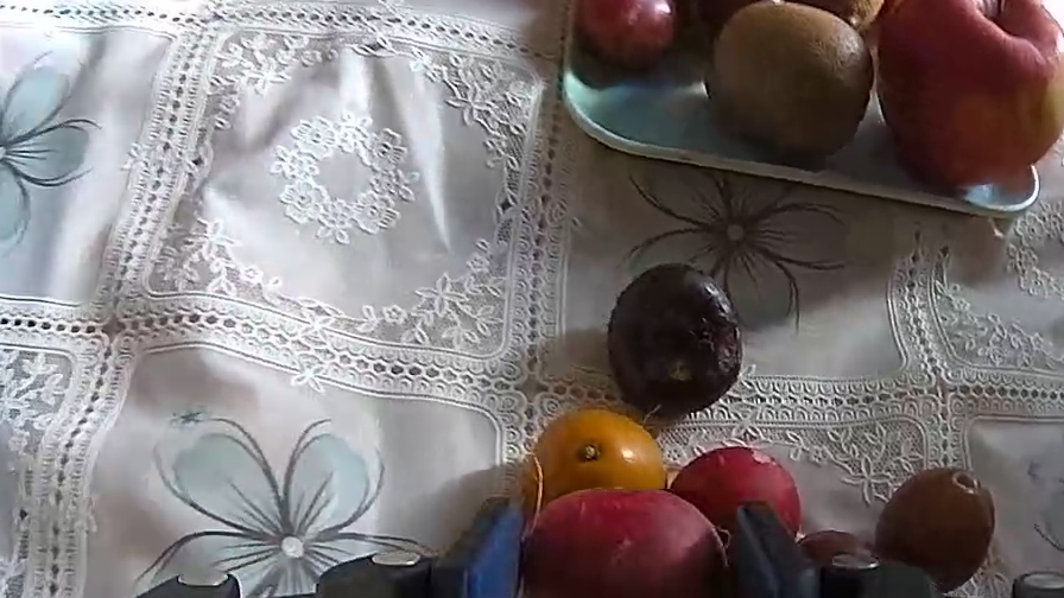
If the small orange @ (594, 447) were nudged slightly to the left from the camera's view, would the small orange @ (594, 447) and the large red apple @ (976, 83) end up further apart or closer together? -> further apart
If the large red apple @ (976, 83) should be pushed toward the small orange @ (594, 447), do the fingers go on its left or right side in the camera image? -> right
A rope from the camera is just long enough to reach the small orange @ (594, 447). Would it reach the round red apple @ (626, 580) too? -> yes
